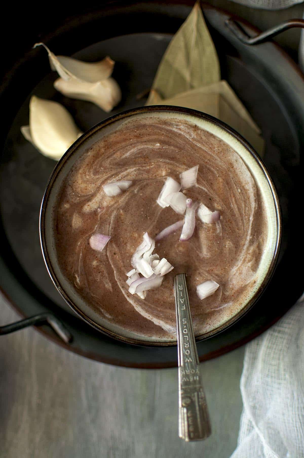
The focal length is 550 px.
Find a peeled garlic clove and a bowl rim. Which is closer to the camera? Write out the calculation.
Peeled garlic clove: at (79, 67), depth ~ 34.6 cm
Bowl rim: at (127, 116), depth ~ 29.3 cm
Depths: 29.3 < 34.6
Closer to the camera: bowl rim
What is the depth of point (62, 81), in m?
0.35
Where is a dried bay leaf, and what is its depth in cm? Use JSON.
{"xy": [220, 111], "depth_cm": 34.8}
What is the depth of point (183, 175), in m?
0.29
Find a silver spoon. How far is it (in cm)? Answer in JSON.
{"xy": [189, 371], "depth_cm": 26.3}
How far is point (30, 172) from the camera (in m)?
0.35
